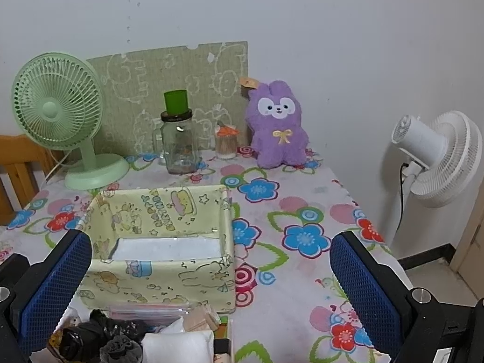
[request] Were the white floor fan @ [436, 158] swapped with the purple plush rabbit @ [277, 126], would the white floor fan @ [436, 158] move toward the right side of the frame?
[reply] No
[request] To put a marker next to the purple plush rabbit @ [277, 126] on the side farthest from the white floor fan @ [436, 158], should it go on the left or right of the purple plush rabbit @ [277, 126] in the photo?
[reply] Left
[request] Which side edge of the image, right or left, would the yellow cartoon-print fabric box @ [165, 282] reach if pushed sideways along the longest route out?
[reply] Right
